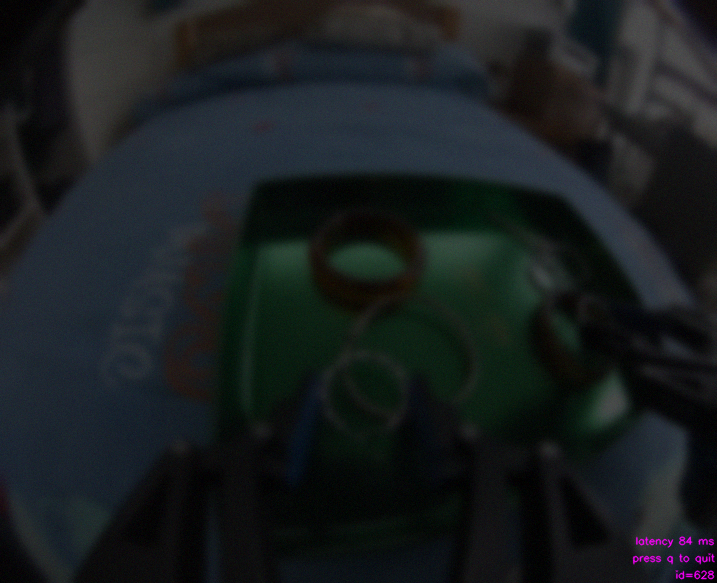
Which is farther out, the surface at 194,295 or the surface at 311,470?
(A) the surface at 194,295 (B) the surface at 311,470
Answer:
A
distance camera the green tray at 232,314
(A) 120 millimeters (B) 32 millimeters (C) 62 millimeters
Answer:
A
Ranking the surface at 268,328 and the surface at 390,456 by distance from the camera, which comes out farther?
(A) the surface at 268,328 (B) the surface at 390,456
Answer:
A
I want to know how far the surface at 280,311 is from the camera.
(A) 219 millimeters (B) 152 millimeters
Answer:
B
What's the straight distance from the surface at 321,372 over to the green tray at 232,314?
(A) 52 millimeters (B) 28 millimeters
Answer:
A
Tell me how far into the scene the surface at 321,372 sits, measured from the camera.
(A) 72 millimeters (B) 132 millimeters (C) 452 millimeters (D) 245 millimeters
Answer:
B
